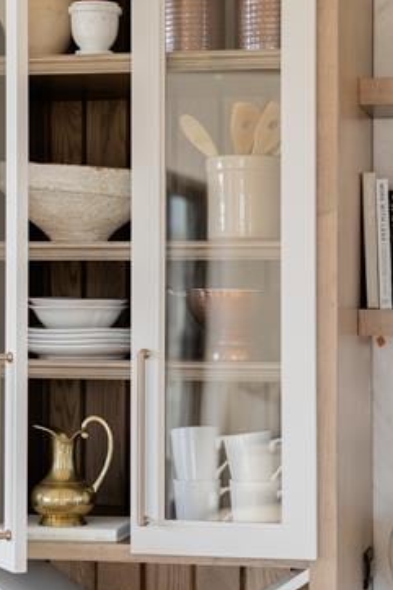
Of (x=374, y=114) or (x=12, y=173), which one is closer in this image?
(x=12, y=173)

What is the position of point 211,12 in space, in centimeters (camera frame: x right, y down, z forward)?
(3, -49, 252)

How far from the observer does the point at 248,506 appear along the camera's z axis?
250 cm

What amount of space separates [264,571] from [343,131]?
0.89 meters

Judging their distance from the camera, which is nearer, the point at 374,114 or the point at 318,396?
the point at 318,396

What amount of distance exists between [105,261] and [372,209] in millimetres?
524

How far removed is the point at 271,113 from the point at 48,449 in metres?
0.82

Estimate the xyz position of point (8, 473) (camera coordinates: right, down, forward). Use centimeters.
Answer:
(-30, 29, 237)

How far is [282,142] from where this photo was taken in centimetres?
248

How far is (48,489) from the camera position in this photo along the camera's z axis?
263cm

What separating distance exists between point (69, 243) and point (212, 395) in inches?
14.8

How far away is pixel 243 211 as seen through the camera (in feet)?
8.26

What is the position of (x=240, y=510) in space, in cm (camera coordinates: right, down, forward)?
(7, 37, 251)

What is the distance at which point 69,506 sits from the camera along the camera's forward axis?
262 cm

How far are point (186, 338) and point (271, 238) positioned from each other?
23cm

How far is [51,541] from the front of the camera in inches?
101

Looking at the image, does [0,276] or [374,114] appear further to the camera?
[374,114]

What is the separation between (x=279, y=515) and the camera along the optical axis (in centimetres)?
248

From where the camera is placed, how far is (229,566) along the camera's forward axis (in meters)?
2.80

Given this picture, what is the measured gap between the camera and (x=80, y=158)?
9.55 feet

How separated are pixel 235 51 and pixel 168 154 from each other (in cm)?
21
